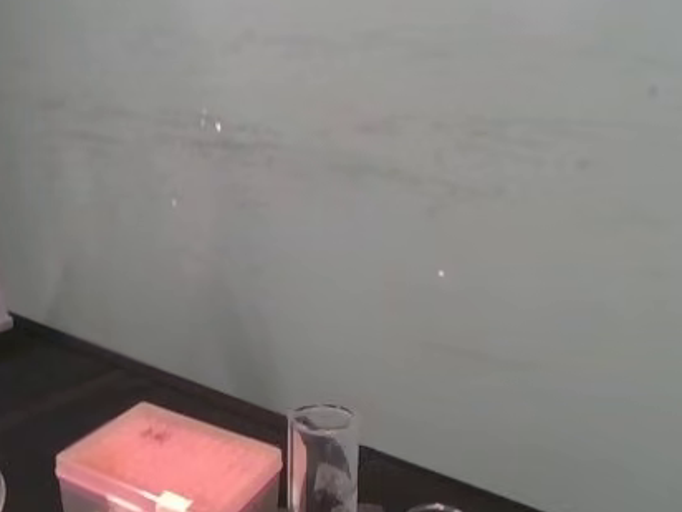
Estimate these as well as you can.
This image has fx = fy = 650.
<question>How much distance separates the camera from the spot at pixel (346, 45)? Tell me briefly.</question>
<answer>I'd estimate 74.4 centimetres.</answer>
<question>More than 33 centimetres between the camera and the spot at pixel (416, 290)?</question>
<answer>Yes</answer>
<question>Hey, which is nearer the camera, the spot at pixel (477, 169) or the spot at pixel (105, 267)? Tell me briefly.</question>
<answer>Should be the spot at pixel (477, 169).</answer>
